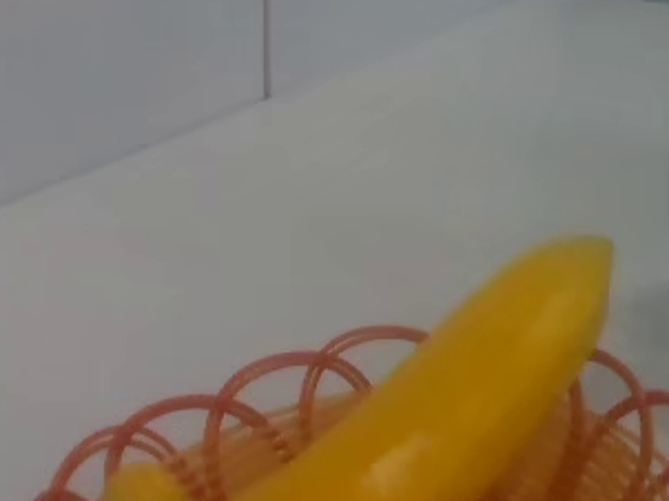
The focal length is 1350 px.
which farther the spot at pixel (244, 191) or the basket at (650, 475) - the spot at pixel (244, 191)
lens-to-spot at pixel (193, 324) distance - 49 cm
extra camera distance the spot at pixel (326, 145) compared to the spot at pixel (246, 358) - 19 cm
